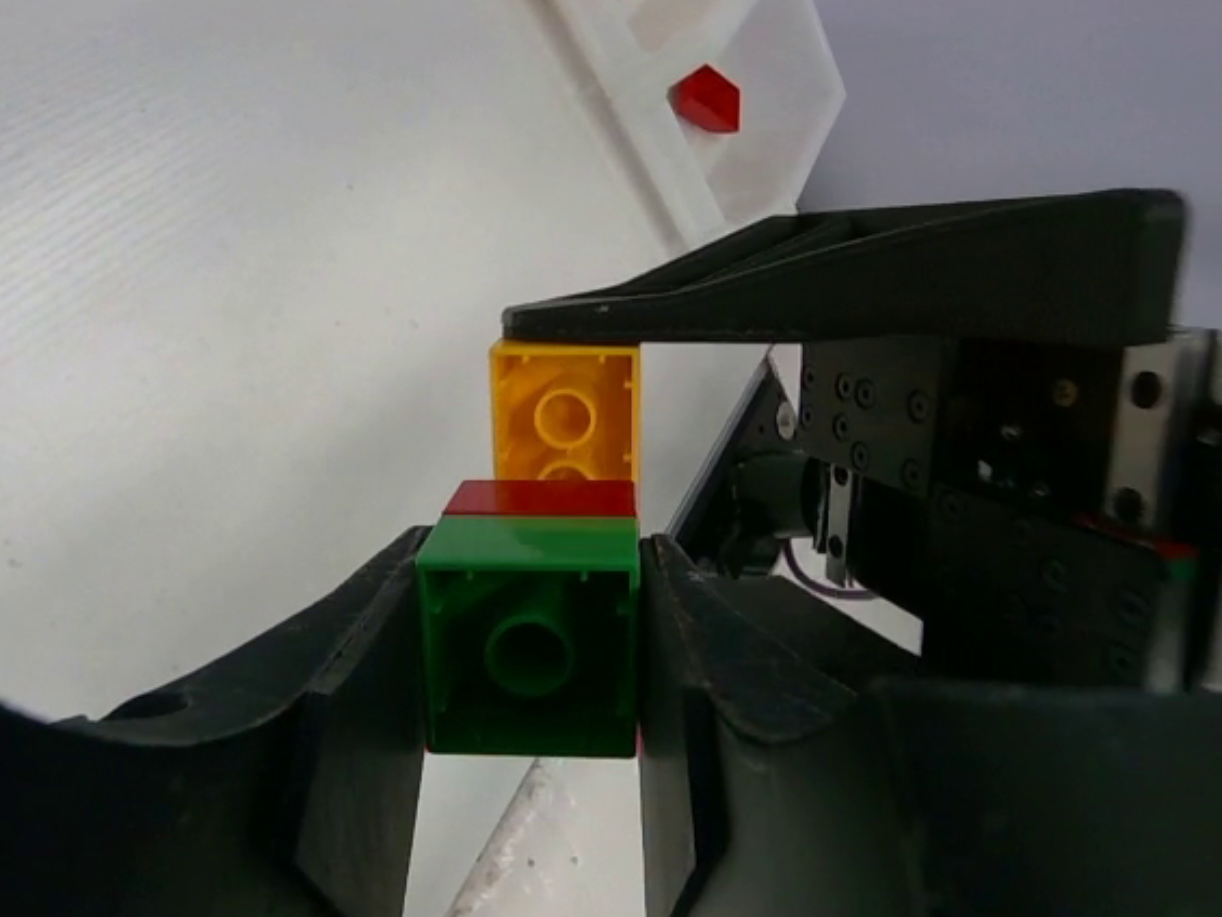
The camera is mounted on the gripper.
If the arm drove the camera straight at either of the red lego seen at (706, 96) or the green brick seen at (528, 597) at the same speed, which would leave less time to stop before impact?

the green brick

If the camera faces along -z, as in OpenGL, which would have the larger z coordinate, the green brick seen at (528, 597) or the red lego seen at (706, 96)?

the green brick

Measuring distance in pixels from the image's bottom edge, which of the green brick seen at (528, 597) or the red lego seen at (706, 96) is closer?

the green brick

